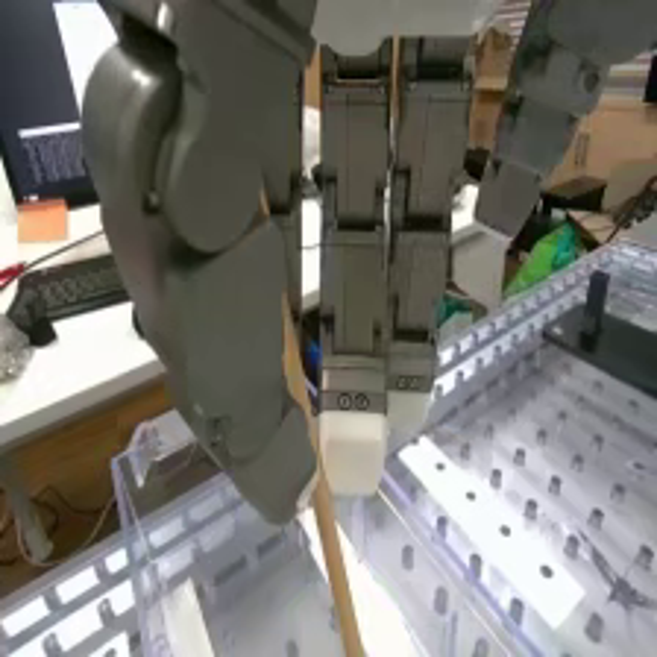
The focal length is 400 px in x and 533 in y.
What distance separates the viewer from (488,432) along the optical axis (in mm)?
293

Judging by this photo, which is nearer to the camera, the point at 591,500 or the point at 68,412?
the point at 591,500

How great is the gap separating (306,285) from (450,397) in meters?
0.351

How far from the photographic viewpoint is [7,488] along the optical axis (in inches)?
45.13

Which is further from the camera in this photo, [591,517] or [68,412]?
[68,412]

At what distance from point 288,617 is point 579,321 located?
0.327 metres

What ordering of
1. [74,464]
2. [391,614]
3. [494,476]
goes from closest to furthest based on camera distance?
1. [391,614]
2. [494,476]
3. [74,464]

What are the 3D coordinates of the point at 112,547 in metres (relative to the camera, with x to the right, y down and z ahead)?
(-0.132, 0.099, 0.239)

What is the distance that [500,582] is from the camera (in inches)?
8.28

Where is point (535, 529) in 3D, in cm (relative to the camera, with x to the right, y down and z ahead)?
(11.7, 8.8, 23.1)

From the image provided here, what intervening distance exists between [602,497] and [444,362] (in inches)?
5.71

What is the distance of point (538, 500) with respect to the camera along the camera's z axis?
0.804 feet

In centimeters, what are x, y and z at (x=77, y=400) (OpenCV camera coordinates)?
(-30.2, 6.6, 47.3)

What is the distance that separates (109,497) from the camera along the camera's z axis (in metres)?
1.381

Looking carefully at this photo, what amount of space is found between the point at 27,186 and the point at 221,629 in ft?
2.544

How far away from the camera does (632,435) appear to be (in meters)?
0.276

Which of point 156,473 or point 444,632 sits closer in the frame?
point 444,632

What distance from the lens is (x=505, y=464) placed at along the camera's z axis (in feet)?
0.880

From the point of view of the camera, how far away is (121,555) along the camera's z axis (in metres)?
0.236

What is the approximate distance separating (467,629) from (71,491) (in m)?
1.609

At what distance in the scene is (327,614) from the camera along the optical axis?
20.7cm

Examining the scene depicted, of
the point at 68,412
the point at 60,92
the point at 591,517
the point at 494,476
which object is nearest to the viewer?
the point at 591,517

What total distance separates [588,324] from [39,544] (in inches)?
59.22
